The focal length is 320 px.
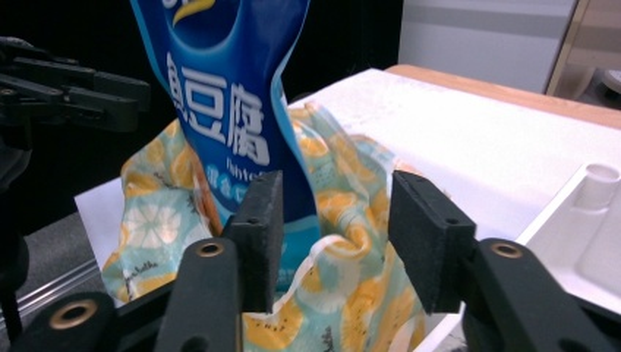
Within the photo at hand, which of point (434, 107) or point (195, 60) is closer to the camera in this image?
point (195, 60)

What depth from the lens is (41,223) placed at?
1144 mm

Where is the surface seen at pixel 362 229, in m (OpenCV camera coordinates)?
(0.029, 0.029, 0.174)

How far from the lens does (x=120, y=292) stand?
0.753 feet

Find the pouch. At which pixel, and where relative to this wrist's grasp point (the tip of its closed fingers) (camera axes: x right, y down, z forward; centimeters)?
(227, 94), offset (-5.1, -5.0, 5.0)

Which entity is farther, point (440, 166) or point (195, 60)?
point (440, 166)

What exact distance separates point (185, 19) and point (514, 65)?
1.496m

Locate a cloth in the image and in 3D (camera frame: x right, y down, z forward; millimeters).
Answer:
(350,182), at (31, 4, 237)

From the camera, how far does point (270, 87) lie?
14.2cm

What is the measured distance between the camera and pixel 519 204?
0.918ft

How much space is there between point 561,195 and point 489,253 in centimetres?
15.9

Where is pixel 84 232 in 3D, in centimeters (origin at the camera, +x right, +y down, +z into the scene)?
(-90.9, 22.5, 127.3)

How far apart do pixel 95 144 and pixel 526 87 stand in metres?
1.700

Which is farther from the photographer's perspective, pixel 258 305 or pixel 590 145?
pixel 590 145

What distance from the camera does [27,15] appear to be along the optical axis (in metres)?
0.873

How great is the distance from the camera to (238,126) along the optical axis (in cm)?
16.7

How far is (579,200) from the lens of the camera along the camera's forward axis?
194 mm

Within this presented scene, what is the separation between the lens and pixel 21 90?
0.660 ft

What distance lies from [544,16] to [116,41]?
1.498m
